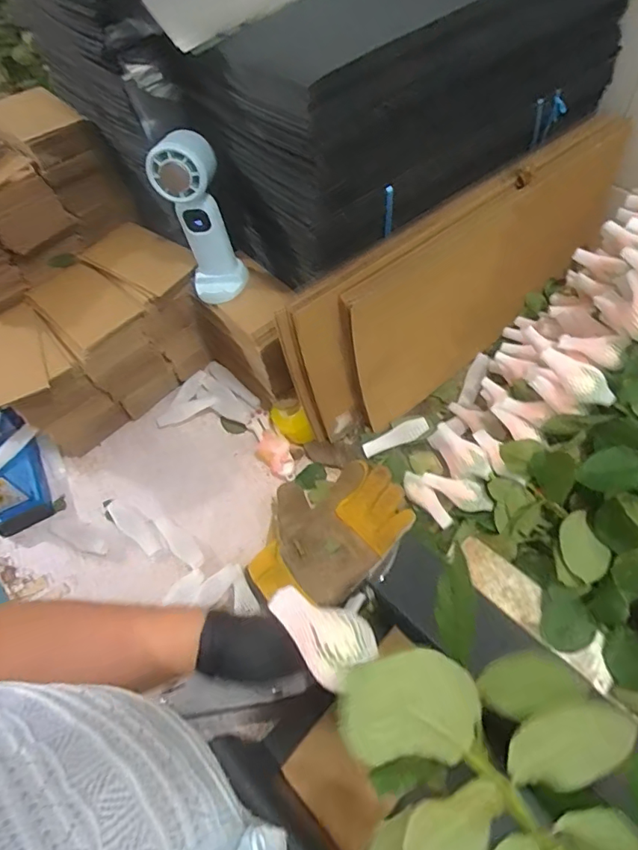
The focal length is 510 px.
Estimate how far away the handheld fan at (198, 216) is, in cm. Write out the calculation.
Opposite edges: (167, 134), (236, 297)
Real size ≈ 20.4 cm
Apparent size = √((236 - 167)² + (297 - 134)²) = 177 px
Depth = focal length × real size / apparent size = 510 × 20.4 / 177 = 58.8 cm
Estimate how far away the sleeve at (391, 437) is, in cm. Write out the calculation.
Opposite edges: (362, 449), (428, 424)
Real size ≈ 9.3 cm
Apparent size = √((428 - 362)² + (449 - 424)²) = 71 px
Depth = focal length × real size / apparent size = 510 × 9.3 / 71 = 66.8 cm
